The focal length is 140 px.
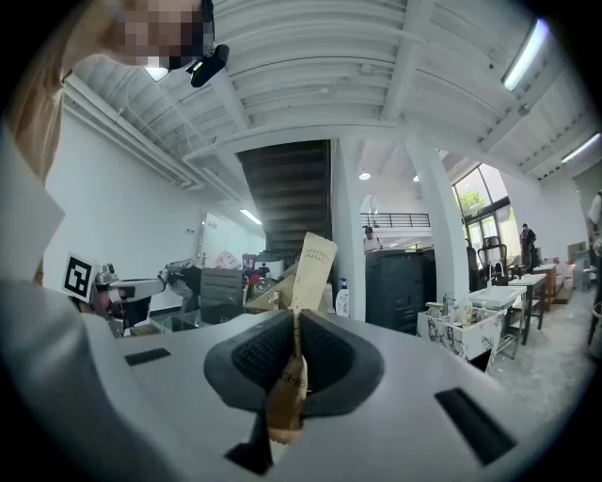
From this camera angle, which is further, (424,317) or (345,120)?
(345,120)

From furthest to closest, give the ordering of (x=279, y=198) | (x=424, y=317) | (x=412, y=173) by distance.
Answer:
(x=412, y=173) > (x=279, y=198) > (x=424, y=317)

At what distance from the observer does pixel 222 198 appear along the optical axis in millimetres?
3170

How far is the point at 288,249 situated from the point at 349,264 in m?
2.003

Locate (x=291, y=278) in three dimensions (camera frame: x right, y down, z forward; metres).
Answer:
(-0.067, 0.275, 1.000)

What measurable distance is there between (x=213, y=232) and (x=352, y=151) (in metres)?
3.287

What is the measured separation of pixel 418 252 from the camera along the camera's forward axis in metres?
1.178

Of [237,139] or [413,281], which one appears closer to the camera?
[413,281]

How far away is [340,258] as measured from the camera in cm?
206.9

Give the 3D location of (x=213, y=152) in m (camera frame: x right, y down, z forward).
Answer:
(-1.239, -1.232, 1.651)

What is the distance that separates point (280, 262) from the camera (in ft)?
6.922

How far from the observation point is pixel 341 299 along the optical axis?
2.792 ft

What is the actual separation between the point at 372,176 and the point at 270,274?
586.2cm

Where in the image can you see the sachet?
[311,266]

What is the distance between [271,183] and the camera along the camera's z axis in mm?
2279

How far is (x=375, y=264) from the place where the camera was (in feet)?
4.195

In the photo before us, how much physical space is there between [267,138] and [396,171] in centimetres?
539.8

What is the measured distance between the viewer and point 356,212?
1281 millimetres
